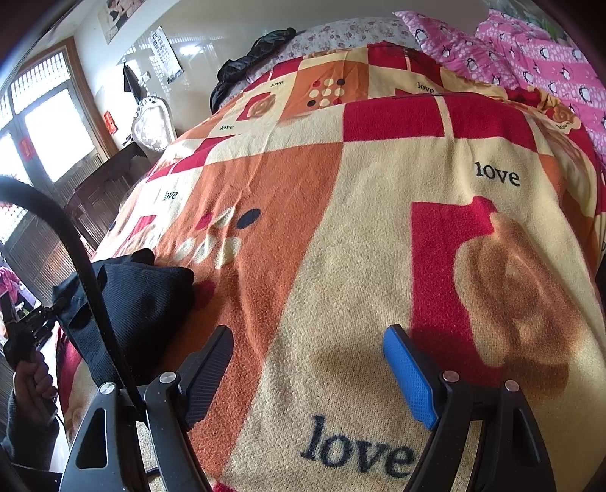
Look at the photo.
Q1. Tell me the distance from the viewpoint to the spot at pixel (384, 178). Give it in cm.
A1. It's roughly 21.4 cm from the lens.

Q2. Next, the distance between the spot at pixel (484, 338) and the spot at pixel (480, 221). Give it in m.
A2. That's roughly 0.100 m.

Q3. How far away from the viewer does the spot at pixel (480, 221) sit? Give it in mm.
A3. 145 mm.

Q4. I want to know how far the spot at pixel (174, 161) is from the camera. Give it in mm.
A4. Its depth is about 644 mm.

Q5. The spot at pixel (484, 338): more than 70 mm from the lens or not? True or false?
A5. True

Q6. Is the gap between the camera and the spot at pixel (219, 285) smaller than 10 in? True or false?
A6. True

